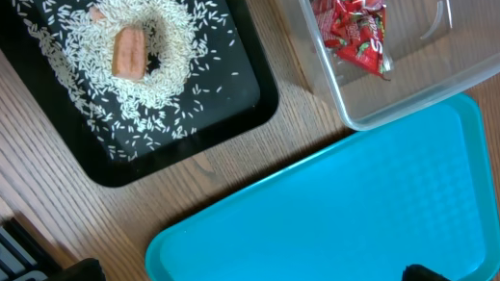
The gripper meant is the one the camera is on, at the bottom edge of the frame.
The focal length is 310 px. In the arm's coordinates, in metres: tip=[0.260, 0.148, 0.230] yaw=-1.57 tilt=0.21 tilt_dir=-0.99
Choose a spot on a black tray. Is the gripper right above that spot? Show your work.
Black tray: at (229, 117)
Where the gripper would land: (212, 121)
Gap right in the picture ≈ 0.017 m
Gap up in the picture ≈ 0.003 m
Picture right, in the arm's axes = (cos(yaw), sin(yaw)) = (cos(-1.57), sin(-1.57)) = (0.001, -1.000)
Picture up, in the arm's axes = (-sin(yaw), cos(yaw)) = (1.000, 0.001)
Move = gap right × picture right + gap up × picture up = 0.017 × (0.001, -1.000) + 0.003 × (1.000, 0.001) = (0.003, -0.017) m
Target = tip + move = (0.260, 0.148) + (0.003, -0.017) = (0.263, 0.131) m
Length of the move = √(0.003² + (-0.017)²) = 0.017 m
Lined up (within 0.02 m)? 0.017 < 0.02, so yes
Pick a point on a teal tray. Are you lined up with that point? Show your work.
Teal tray: at (278, 266)
Where the gripper would land: (212, 121)
Gap right in the picture ≈ 0.075 m
Gap up in the picture ≈ -0.185 m
Picture right, in the arm's axes = (cos(yaw), sin(yaw)) = (cos(-1.57), sin(-1.57)) = (0.001, -1.000)
Picture up, in the arm's axes = (-sin(yaw), cos(yaw)) = (1.000, 0.001)
Move = gap right × picture right + gap up × picture up = 0.075 × (0.001, -1.000) + (-0.185) × (1.000, 0.001) = (-0.185, -0.075) m
Target = tip + move = (0.260, 0.148) + (-0.185, -0.075) = (0.075, 0.073) m
Length of the move = √((-0.185)² + (-0.075)²) = 0.200 m
Lined up (within 0.02 m)? 0.200 ≥ 0.02, so no
